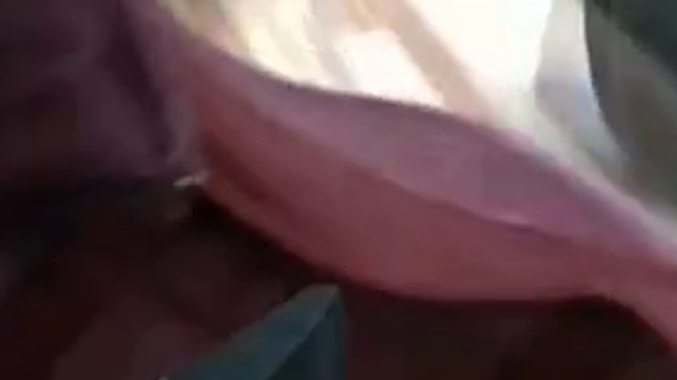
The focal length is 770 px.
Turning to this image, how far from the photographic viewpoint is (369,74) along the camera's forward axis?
1.629ft

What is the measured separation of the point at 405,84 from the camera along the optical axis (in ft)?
1.618

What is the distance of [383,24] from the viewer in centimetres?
54.7

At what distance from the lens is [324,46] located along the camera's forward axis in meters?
0.513

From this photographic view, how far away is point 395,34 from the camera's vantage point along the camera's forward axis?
0.538 metres

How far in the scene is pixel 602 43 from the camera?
1.440 feet

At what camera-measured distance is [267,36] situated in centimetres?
51.2

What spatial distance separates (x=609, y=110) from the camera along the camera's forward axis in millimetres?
454
